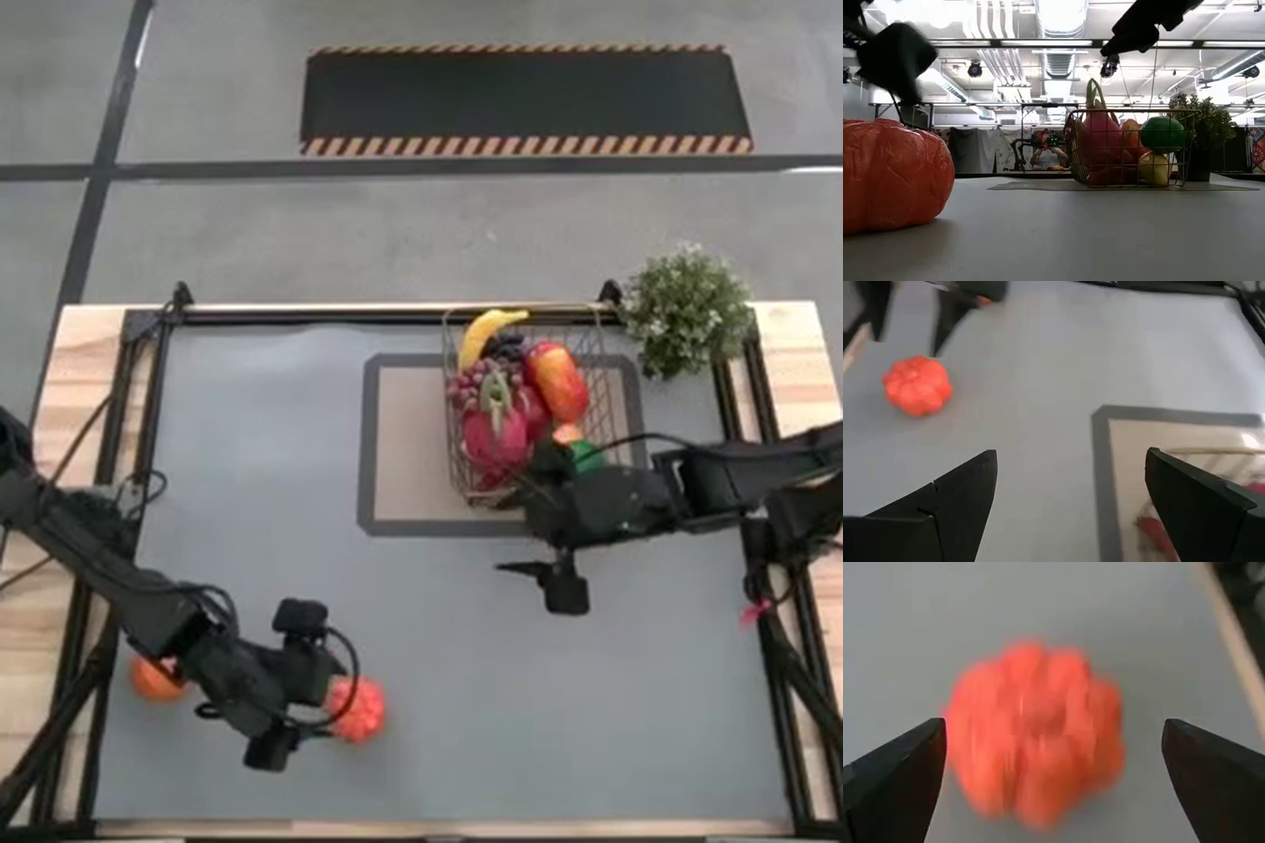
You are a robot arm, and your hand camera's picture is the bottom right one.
in the cam frame, jaws up or down toward the lobed red-orange fruit near 1035,745
Answer:
down
how far is the lobed red-orange fruit near 1035,745 in front of gripper along the direction its pointing
(Unit: inches) Digits only.
Answer:
0.8
Looking at the image, how far left or right of the fingertips is the lobed red-orange fruit near 1035,745? (Unit: inches)
Answer:
0.2 left
